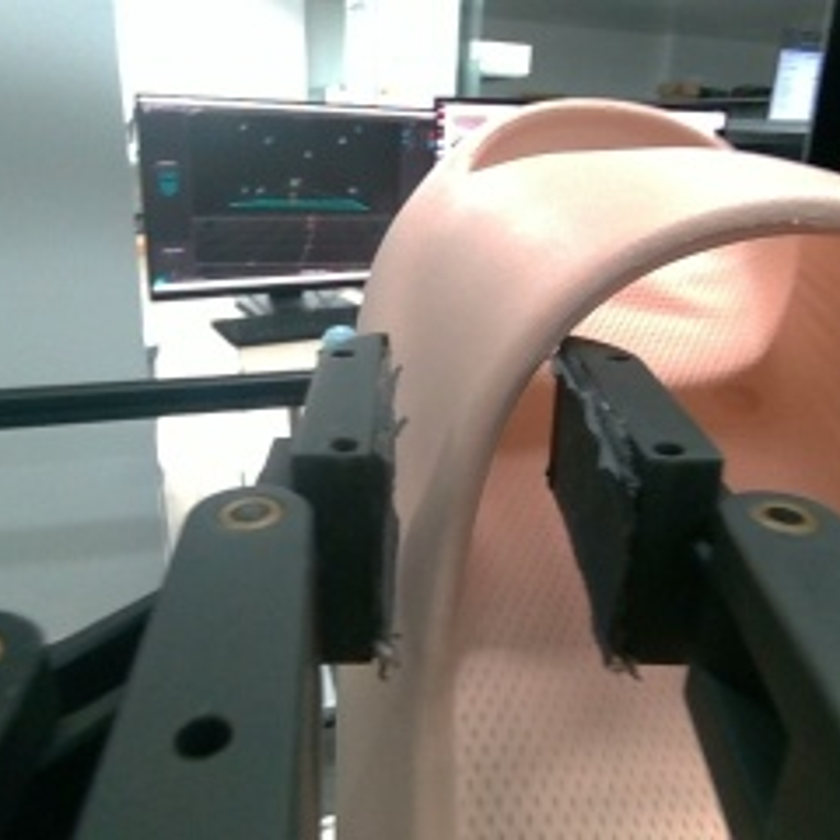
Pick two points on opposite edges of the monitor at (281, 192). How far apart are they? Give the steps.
Real span ~ 36.9 cm
Edges: (278, 299), (284, 103)
Span in pixels = sqrt((284 - 278)**2 + (299 - 103)**2) = 196 px
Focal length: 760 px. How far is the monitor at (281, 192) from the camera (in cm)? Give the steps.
Depth = focal length * real span / span in pixels = 760 * 36.9 / 196 = 143.1 cm
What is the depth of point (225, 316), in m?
1.497
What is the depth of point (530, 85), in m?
4.423
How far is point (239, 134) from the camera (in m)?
1.384
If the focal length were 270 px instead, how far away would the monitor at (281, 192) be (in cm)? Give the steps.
Depth = focal length * real span / span in pixels = 270 * 36.9 / 196 = 50.8 cm
